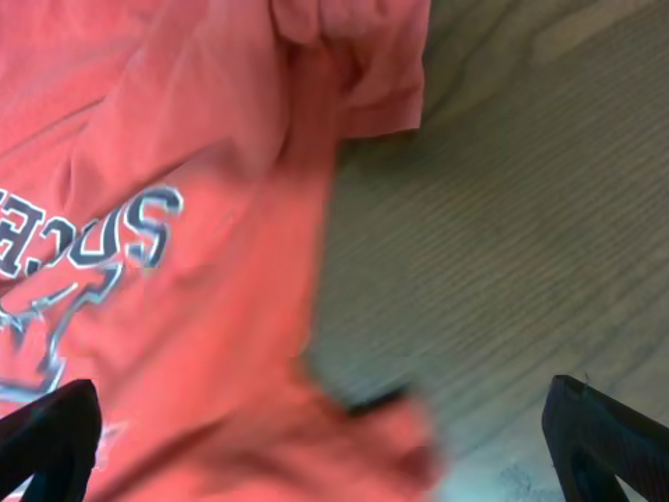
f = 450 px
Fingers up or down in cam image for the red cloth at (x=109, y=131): up
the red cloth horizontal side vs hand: left
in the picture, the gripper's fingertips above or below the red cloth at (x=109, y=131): below
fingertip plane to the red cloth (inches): 8.2
